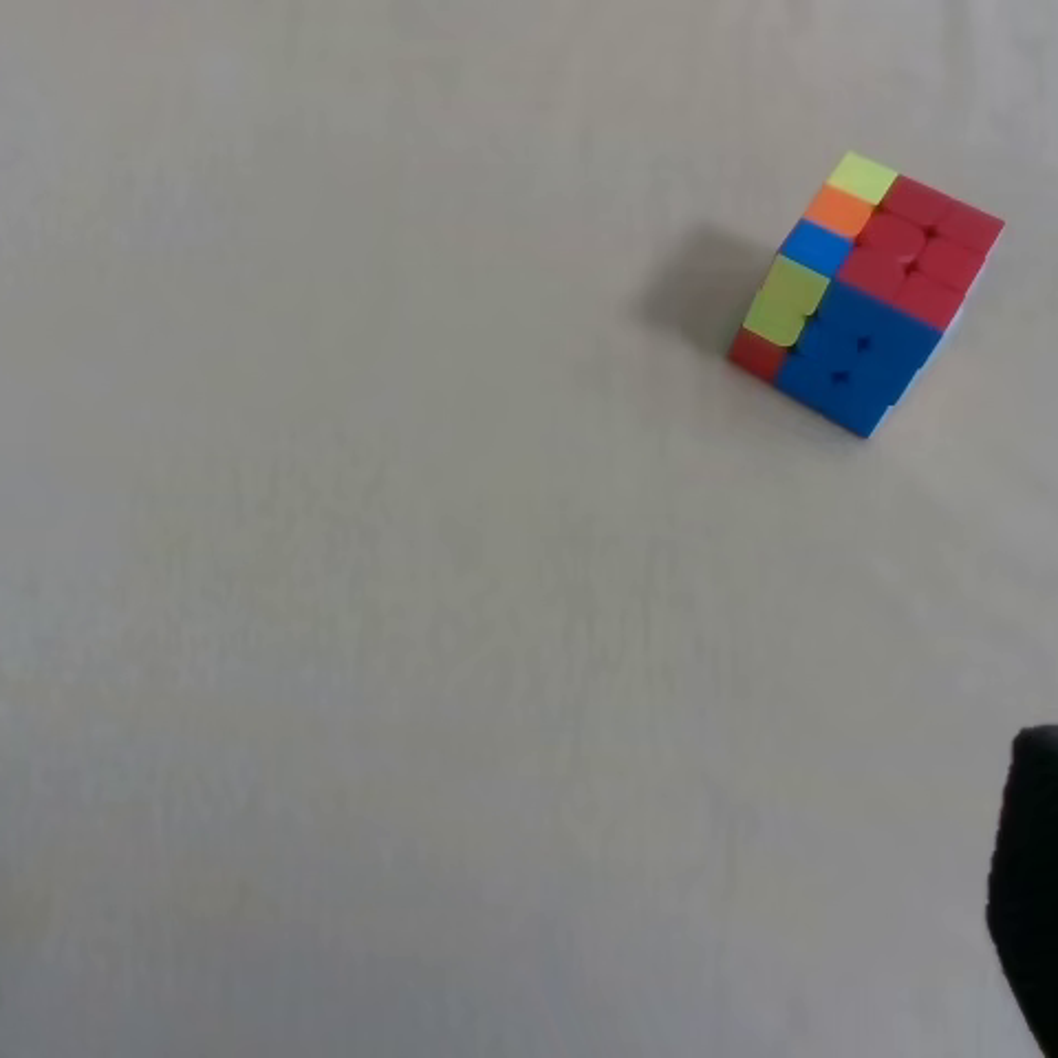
### will need to grip the small puzzle cube, how wide is it
roughly 2.1 inches

### Give the true size of the small puzzle cube along its longest axis.
roughly 3.0 inches

